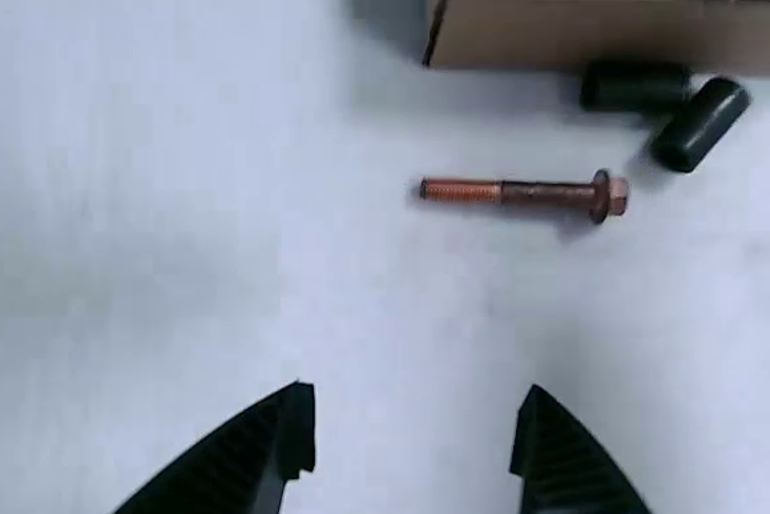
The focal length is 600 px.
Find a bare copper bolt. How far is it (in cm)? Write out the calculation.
Location: (524, 193)
Edge pixels: (460, 202), (628, 195)
Apparent span = √((628 − 460)² + (202 − 195)²) = 168 px
Physical span ≈ 6.0 cm
Distance from the camera = focal length × physical span / apparent span = 600 × 6.0 / 168 = 21.4 cm
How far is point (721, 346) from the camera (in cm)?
23.1
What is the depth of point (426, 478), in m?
0.23
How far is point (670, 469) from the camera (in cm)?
22.7
